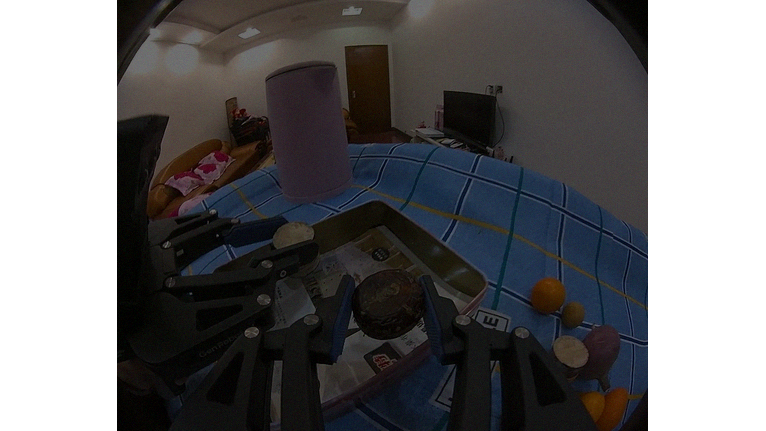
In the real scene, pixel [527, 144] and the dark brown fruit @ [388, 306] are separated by 162.4 cm, point to point.
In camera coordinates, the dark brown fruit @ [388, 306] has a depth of 9.4 cm.
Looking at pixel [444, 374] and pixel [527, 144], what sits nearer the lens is pixel [444, 374].
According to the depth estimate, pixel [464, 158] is 30.3 cm from the camera.
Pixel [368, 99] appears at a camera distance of 359.5 cm.
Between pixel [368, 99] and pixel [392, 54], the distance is 116.9 cm.
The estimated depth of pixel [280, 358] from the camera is 6.1 cm.
